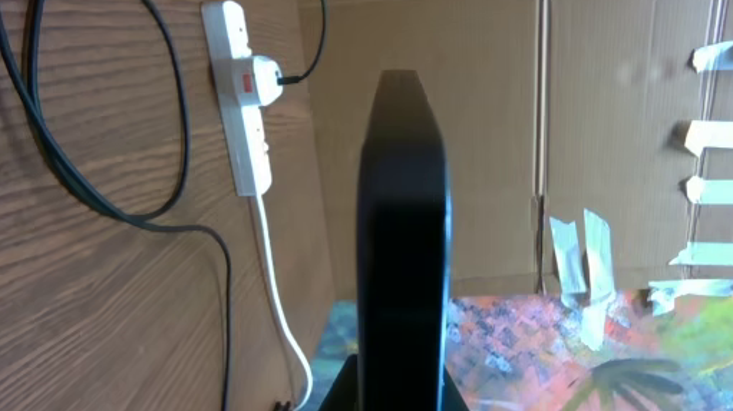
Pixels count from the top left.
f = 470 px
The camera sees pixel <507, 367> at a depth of 103.0 cm.
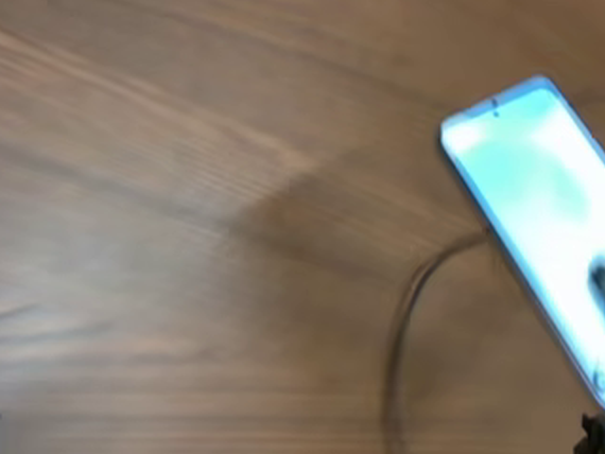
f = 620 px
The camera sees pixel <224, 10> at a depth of 45.9 cm.
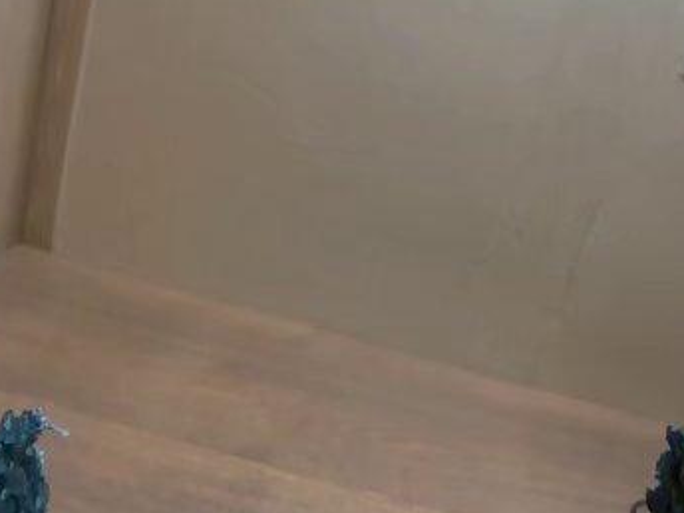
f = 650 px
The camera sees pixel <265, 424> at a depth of 77.1 cm.
